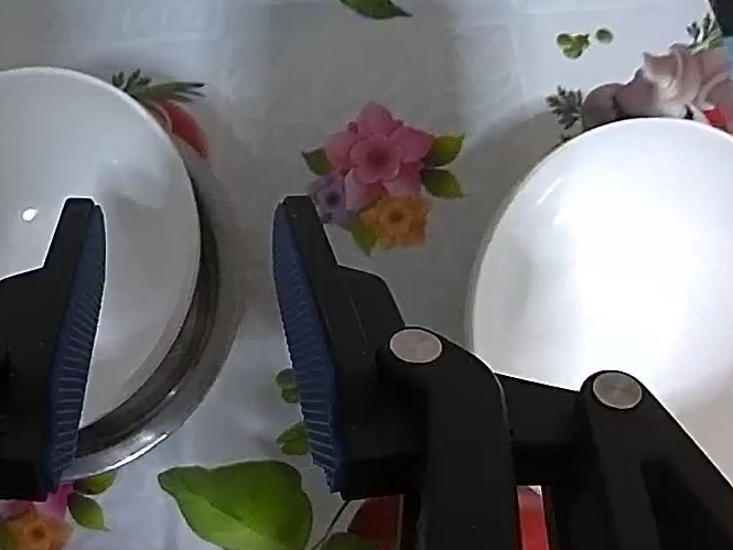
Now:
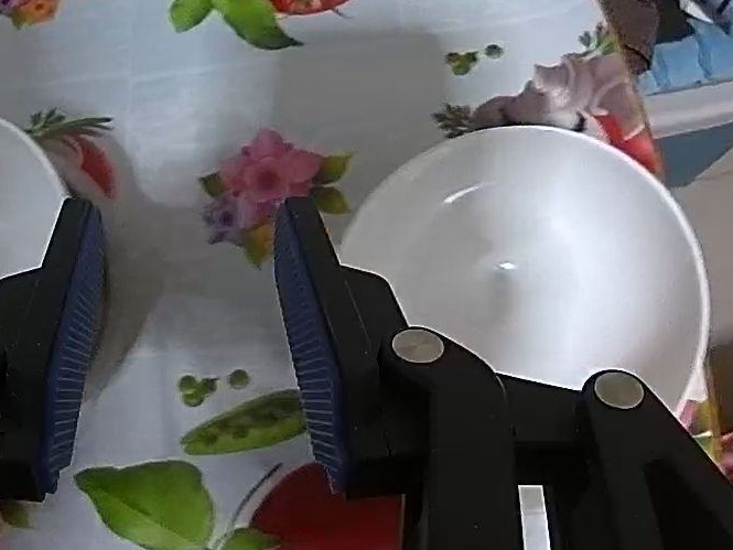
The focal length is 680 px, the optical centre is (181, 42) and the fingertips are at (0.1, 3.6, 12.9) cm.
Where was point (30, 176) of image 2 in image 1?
[139, 149]
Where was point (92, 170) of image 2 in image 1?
[187, 138]
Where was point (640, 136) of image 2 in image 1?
out of view
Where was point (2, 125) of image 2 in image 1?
[100, 86]
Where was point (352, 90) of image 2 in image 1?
[462, 67]
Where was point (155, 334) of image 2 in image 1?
[257, 322]
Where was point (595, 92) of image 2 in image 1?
[702, 85]
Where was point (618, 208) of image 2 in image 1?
out of view
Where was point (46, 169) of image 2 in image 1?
[164, 142]
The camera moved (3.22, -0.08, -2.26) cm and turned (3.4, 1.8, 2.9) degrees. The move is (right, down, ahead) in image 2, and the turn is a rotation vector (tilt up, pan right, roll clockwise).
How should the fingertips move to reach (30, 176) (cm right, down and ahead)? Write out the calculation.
Match in image 1: (139, 149)
Lens distortion: small
Without the rotation = (139, 149) rotated by (-3.4, -1.8, -2.9) degrees = (123, 194)
Shift in x = 123 - 30 = 93 px
Pixels from centre = 123 - 181 = -58 px
Depth = (focal length * move right - pixels from centre * move ahead) / shift = (680 * 3.22 - (-58) * (-2.26)) / 93 = (2189.6 - 131.08) / 93 = 2058.52 / 93 = 22.1 cm
Right of the camera: about -5.1 cm
Down from the camera: about 4.5 cm
Offset = (right, down, depth) - fingertips = (-5.1, 4.5, 22.1) - (0.1, 3.6, 12.9) = (-5.2, 0.9, 9.2) cm
Would closing now pinch that exact spot? no
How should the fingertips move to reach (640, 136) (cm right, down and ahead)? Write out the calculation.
Match in image 1: out of view, so can't triangulate
Depth: about 21.5 cm
Right of the camera: about 17.6 cm
Down from the camera: about 3.6 cm
Offset = (right, down, depth) - fingertips = (17.6, 3.6, 21.5) - (0.1, 3.6, 12.9) = (17.5, 0.0, 8.6) cm
Would closing now pinch that exact spot? no
